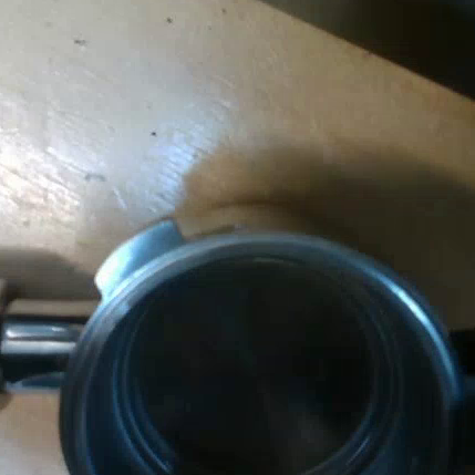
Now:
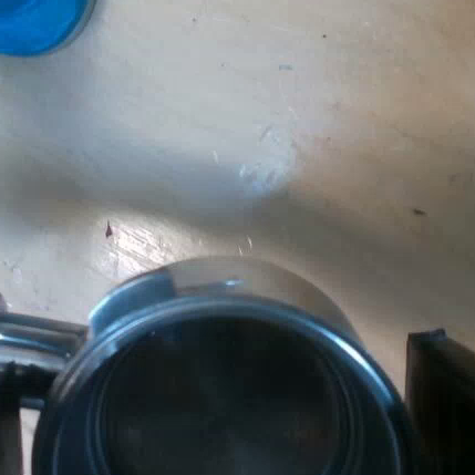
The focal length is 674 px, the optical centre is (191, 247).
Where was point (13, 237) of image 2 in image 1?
out of view
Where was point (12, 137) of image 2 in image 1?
out of view
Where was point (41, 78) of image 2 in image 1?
out of view
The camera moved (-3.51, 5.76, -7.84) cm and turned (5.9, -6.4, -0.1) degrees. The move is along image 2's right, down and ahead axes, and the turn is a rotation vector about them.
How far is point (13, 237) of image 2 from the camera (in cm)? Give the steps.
Match in image 1: out of view, so can't triangulate
Depth by eye ≈ 24.5 cm
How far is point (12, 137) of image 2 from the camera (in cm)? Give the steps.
Match in image 1: out of view, so can't triangulate
Depth by eye ≈ 23.9 cm
